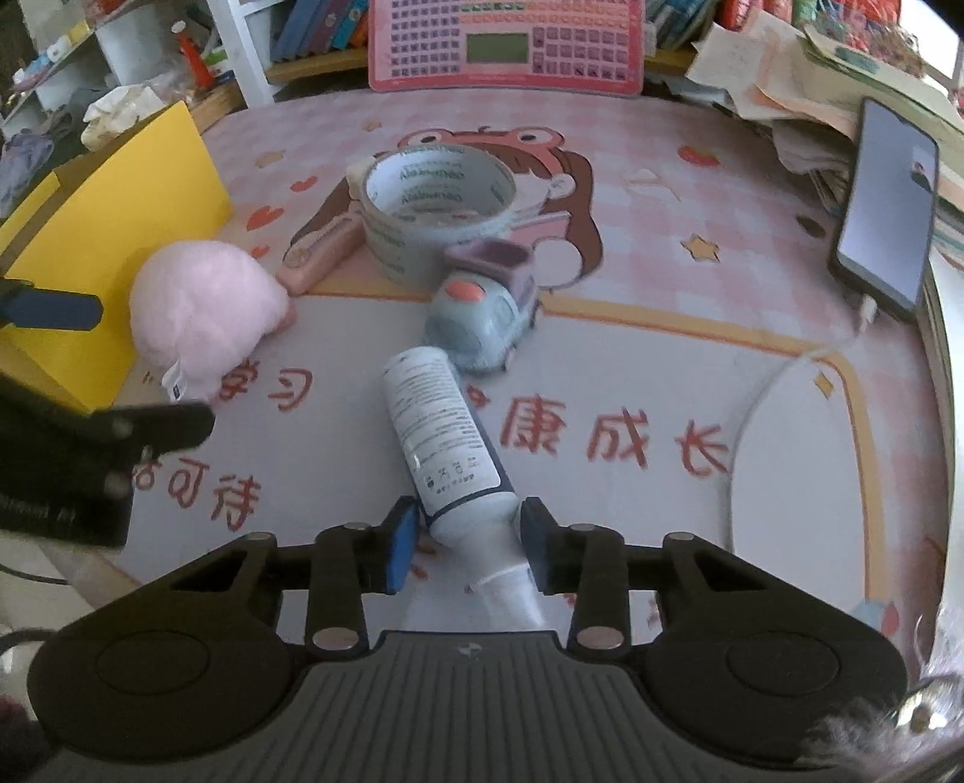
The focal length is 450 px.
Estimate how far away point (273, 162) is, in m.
0.38
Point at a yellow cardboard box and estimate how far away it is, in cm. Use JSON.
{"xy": [105, 235], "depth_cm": 20.6}
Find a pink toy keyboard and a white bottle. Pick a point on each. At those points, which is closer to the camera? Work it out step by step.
Pink toy keyboard: pixel (564, 44), depth: about 36.1 cm
White bottle: pixel (470, 504), depth: about 12.9 cm
Compare the depths: 12.9 < 36.1
Closer: white bottle
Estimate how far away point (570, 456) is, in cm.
18.4
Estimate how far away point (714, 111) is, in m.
0.36
